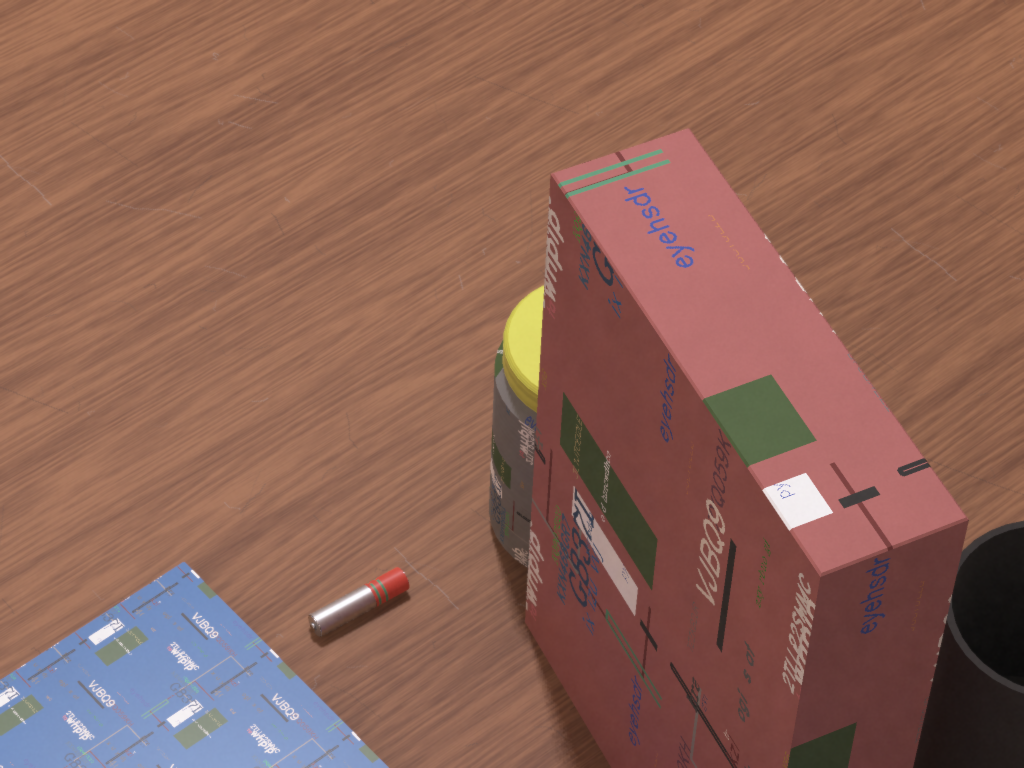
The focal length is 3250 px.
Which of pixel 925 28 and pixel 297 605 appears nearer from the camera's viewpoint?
pixel 297 605

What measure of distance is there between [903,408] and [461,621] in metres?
0.227

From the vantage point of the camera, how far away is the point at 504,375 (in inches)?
51.39

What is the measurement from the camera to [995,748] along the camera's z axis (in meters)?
1.239

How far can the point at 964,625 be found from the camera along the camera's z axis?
4.244 feet

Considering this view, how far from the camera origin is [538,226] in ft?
4.902

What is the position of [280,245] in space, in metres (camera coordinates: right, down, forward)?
(-0.105, -0.063, 1.482)

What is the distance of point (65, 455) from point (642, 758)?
0.988ft

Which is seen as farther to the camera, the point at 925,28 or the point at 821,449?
the point at 925,28

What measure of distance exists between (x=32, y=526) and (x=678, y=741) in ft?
1.040

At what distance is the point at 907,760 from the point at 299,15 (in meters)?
0.580

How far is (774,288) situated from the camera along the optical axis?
1.111 metres

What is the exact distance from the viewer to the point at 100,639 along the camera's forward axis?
1327mm

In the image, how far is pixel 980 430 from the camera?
1.424 meters

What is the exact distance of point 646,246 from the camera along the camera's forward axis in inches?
44.16

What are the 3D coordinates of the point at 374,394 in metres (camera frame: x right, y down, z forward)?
(-0.060, 0.005, 1.427)

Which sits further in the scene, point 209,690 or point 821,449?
point 209,690
